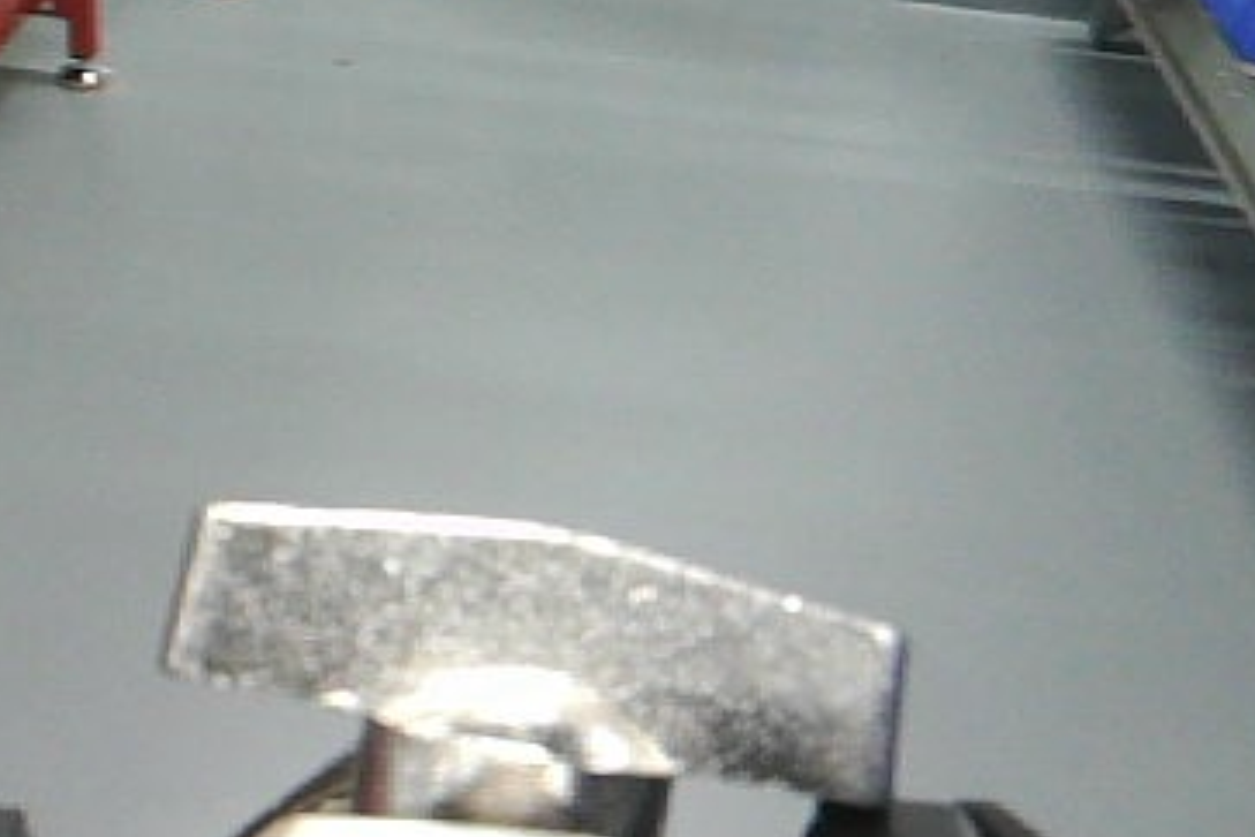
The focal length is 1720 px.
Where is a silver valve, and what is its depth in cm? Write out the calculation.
Location: (541, 672)
Edges: (511, 826), (555, 531)
Apparent size = √((555 − 511)² + (826 − 531)²) = 298 px
Actual size ≈ 2.0 cm
Depth = focal length × actual size ÷ apparent size = 1720 × 2.0 ÷ 298 = 11.5 cm
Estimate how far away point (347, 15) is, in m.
2.880
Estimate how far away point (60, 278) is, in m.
2.188
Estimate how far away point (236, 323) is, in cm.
213.2
